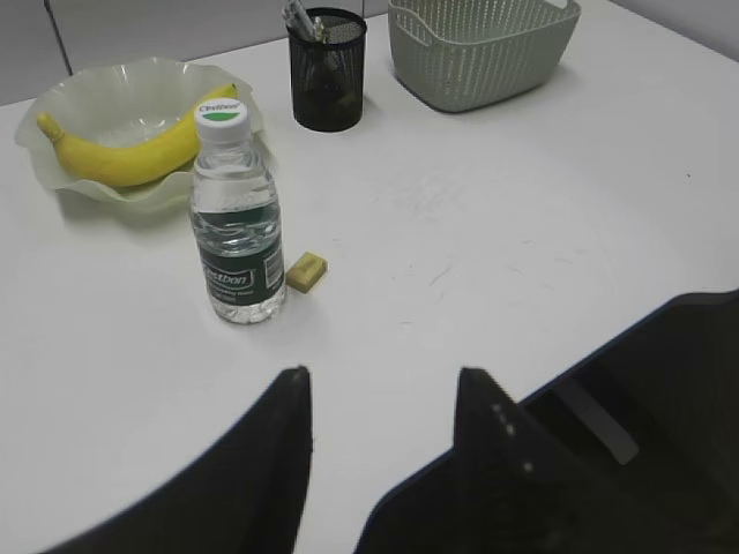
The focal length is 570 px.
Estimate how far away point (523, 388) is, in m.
0.41
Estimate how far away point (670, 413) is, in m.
1.09
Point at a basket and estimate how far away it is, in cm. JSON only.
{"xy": [465, 54], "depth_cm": 58.5}
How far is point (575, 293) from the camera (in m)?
0.47
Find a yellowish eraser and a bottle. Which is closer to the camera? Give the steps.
Yellowish eraser: at (312, 266), depth ≈ 45.8 cm
Bottle: at (234, 207), depth ≈ 35.4 cm
Compare the depths: 35.4 < 45.8
Closer: bottle
